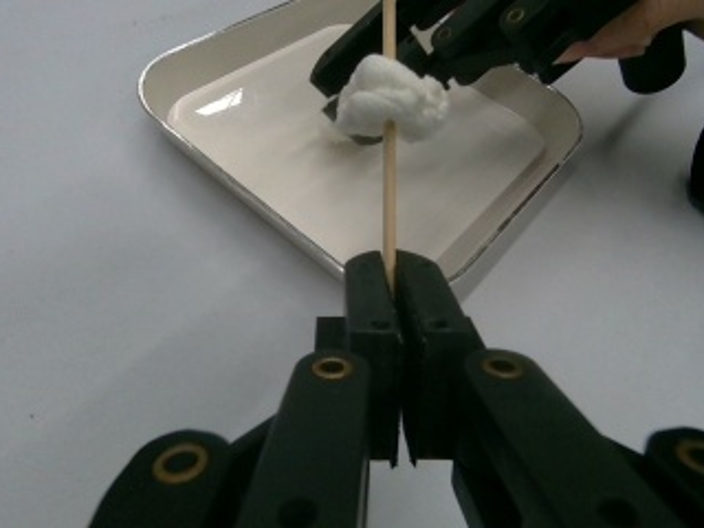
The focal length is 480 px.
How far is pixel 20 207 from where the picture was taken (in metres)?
0.165

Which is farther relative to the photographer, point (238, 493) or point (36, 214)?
point (36, 214)

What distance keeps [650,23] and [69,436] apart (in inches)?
8.70

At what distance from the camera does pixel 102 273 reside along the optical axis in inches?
6.11

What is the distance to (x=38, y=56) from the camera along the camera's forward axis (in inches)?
8.31

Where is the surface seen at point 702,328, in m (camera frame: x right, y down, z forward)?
(0.132, 0.024, 0.183)

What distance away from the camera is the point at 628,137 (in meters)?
0.246

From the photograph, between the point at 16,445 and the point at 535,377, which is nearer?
the point at 535,377

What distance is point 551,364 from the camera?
0.537ft

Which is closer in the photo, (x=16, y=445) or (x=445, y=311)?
(x=445, y=311)

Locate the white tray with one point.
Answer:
(201, 137)

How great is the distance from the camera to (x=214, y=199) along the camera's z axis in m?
0.181

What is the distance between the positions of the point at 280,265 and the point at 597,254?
0.128 metres

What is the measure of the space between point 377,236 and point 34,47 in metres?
0.183

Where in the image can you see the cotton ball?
[394,100]

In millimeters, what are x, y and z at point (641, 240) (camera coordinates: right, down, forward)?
(122, -10, 205)

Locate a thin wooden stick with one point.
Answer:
(390, 155)

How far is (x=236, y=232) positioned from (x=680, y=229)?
0.190 meters

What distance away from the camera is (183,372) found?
0.463 feet

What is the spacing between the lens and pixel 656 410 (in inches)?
6.30
